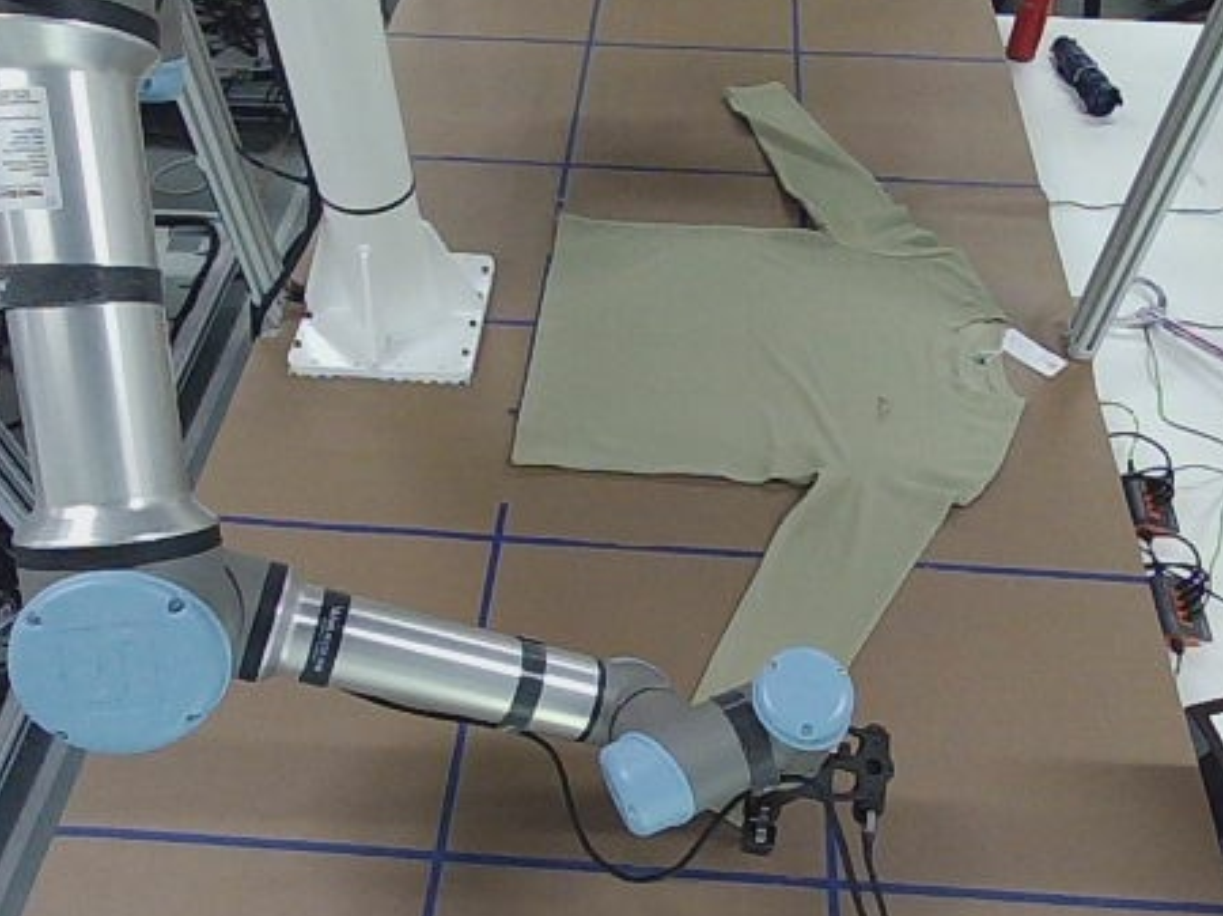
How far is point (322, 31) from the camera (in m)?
1.08
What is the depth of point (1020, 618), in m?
1.19
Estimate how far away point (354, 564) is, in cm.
123.0
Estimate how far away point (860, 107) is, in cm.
181.9
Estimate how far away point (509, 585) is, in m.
1.21
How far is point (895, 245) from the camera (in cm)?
157.8
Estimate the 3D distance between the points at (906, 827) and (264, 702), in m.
0.71
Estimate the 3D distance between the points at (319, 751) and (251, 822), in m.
0.10
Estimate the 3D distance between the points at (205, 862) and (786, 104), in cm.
156.5
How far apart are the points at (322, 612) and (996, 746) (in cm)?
72.8
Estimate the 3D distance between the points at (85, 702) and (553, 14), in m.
1.85
